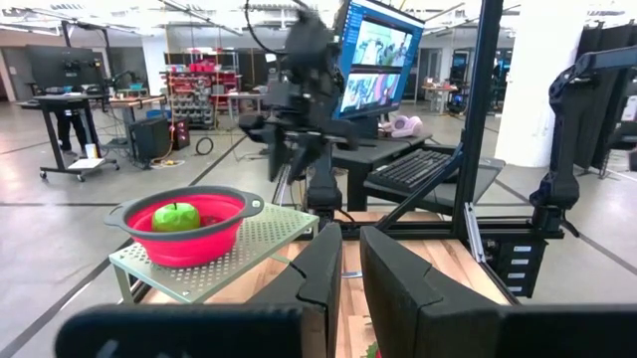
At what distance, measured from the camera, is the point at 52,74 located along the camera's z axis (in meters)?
2.93

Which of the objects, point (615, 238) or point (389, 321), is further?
point (615, 238)

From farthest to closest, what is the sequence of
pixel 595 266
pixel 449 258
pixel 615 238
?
pixel 615 238 > pixel 595 266 > pixel 449 258

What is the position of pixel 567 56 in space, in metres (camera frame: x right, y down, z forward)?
(2.267, -1.158, 2.929)

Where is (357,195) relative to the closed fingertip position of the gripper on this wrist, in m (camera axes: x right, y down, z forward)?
(0.085, 0.016, 0.729)

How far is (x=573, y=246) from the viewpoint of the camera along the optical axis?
2.00 m

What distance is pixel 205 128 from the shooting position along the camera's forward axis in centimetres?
420.5

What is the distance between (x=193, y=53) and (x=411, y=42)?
12.422 ft

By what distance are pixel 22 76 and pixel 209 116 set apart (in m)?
2.21

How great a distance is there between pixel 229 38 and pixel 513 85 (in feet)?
11.14

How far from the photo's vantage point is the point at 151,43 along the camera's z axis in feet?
13.12

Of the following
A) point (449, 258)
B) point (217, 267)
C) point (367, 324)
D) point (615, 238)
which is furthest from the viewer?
point (615, 238)

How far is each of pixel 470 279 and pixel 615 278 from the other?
1.80 meters

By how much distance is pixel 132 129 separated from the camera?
326.0 centimetres

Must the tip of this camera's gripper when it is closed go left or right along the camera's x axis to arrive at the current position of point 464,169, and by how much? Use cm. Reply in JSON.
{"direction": "right", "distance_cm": 29.2}

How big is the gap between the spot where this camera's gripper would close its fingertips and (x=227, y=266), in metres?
0.36

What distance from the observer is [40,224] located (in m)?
2.20

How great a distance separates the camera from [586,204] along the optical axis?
2493 mm

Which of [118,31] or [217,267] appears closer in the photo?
[217,267]

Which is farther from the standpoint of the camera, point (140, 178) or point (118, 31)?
point (118, 31)

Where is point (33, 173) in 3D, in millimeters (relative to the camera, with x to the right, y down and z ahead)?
(-2684, -79, 2970)

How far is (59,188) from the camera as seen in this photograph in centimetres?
270.7

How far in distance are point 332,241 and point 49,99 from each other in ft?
12.21

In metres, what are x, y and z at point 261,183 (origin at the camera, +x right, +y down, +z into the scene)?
(-0.521, 0.013, 2.804)

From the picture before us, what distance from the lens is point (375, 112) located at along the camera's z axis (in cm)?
98.4

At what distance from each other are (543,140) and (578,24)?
3.472 ft

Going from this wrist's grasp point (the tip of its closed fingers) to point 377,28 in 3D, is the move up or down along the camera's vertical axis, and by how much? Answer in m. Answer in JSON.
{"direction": "up", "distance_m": 0.404}
